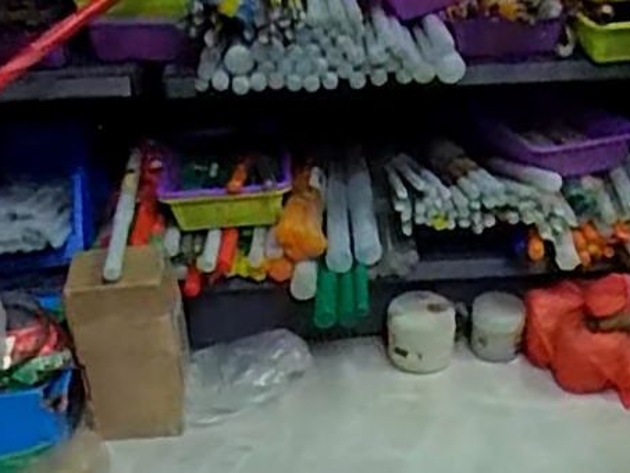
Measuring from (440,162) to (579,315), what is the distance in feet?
0.963

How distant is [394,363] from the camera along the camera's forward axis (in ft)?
4.397

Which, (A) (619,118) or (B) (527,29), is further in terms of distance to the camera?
(A) (619,118)

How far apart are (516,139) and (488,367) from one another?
0.339m

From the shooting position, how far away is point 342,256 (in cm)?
127.6

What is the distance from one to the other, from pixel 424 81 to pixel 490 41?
10.3 cm

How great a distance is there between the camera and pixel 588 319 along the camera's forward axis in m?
1.233

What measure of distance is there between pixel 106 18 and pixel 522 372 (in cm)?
75.2

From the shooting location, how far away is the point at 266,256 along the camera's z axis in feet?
4.228

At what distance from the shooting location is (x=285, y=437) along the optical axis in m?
1.244

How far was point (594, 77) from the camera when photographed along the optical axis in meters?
1.172

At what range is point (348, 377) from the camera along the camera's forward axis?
4.337ft

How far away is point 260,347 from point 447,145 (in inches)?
15.81

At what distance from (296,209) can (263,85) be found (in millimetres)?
238

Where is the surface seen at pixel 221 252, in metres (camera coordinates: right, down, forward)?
(-0.134, 0.023, 1.304)

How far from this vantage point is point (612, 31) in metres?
1.118

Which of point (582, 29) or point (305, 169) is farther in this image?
point (305, 169)

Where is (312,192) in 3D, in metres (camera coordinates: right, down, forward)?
(-0.004, -0.064, 1.318)

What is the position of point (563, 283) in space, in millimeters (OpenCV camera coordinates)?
(361, 68, 1295)

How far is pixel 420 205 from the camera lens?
123.2cm
